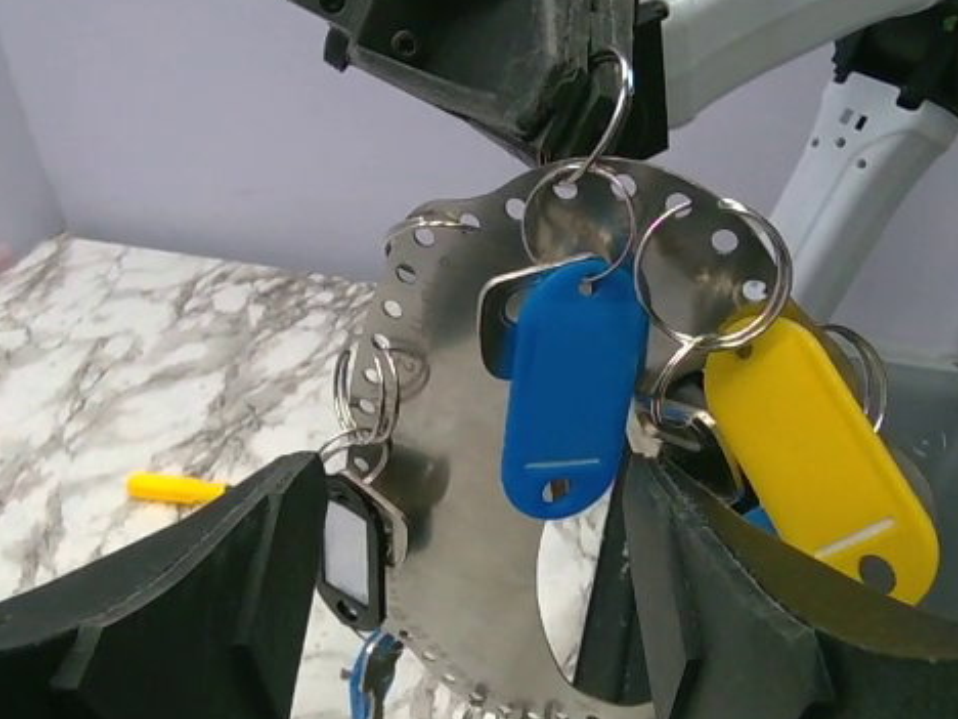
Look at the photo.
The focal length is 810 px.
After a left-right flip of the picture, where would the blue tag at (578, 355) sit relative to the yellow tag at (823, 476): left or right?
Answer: Right.
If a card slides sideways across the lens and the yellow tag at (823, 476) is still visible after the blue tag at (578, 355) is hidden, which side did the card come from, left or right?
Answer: Left.
